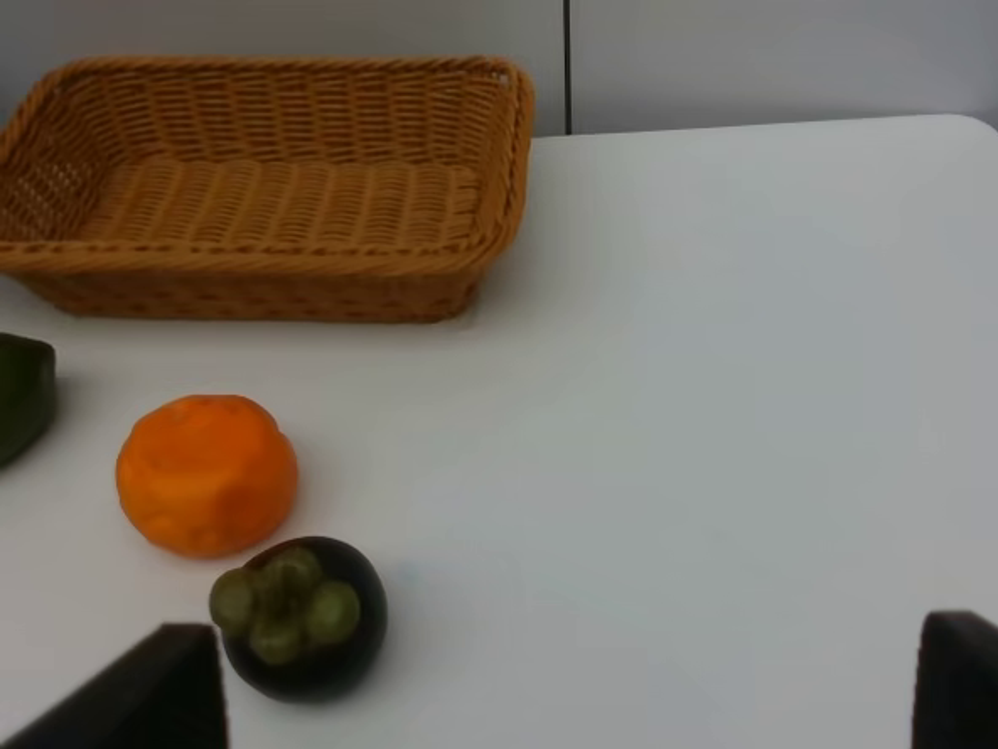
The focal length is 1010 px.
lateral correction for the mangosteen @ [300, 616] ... left
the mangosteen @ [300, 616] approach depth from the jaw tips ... 22 cm
